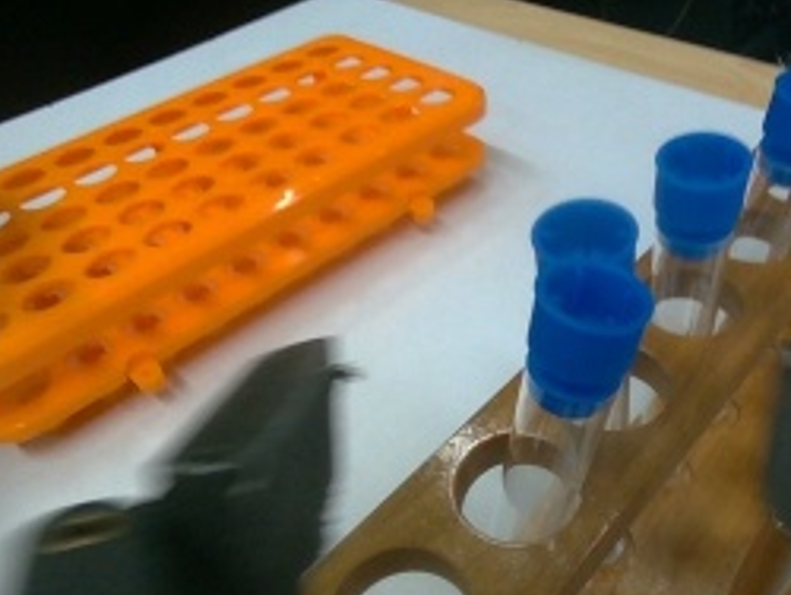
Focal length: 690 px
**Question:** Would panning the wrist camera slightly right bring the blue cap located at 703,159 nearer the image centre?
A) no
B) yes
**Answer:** B) yes

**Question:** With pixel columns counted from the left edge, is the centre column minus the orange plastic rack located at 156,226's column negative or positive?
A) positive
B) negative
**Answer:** A) positive

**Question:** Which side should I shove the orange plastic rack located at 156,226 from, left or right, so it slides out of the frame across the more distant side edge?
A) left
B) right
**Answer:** A) left

